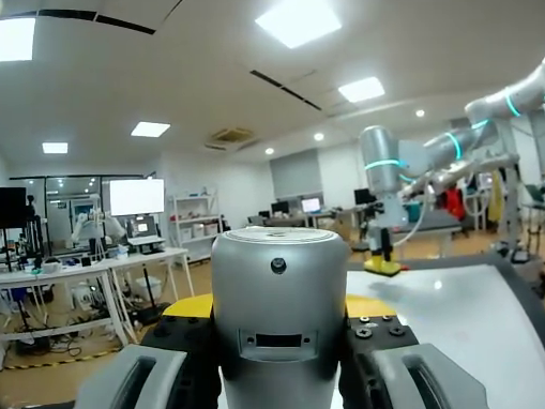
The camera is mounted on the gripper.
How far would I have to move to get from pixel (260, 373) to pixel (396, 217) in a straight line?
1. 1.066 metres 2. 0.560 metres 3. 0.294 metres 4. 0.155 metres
2

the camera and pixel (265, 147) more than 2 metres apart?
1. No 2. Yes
2

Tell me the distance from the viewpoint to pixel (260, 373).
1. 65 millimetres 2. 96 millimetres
1

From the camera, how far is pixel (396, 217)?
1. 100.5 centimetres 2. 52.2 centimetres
2

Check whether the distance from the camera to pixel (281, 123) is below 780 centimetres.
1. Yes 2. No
1

